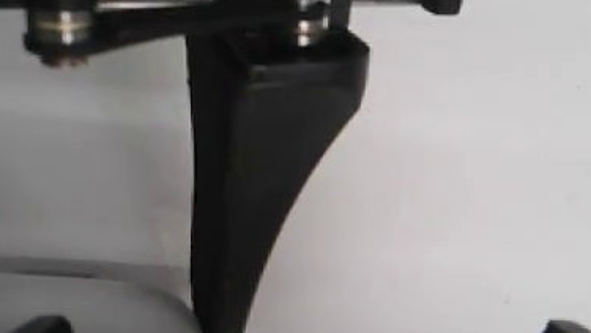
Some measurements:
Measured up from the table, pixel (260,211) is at 0.054 m.
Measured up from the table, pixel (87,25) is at 0.090 m.
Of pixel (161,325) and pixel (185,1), pixel (161,325) is lower.
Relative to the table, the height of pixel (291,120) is 0.071 m.
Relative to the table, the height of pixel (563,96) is 0.000 m.
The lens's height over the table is 0.178 m.
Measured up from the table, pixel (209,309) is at 0.030 m.
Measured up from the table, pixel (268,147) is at 0.066 m.
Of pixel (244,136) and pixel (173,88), pixel (173,88) is lower.
